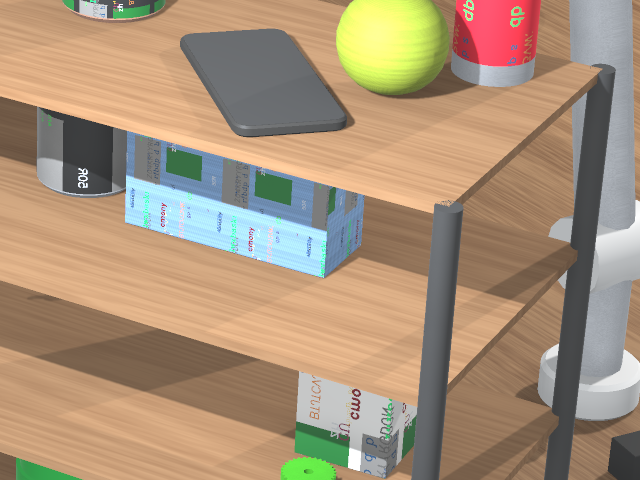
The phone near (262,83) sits 5.6 ft from the camera.
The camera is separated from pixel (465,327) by 5.7 ft.
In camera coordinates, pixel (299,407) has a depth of 6.0 ft.
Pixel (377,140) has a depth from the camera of 5.5 ft.
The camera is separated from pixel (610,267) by 7.0 ft.
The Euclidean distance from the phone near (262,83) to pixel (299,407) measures 0.8 ft.
